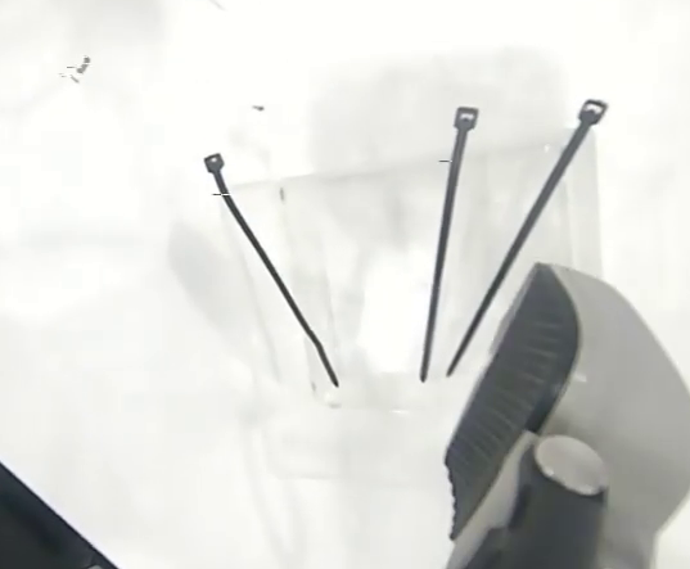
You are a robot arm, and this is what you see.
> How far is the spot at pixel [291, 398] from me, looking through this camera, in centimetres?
21.9 centimetres
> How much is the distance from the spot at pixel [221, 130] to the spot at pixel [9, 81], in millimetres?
102 millimetres
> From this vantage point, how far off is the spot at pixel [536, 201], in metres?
0.183 metres
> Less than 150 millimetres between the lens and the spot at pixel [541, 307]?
yes
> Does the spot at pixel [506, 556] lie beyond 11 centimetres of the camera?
no
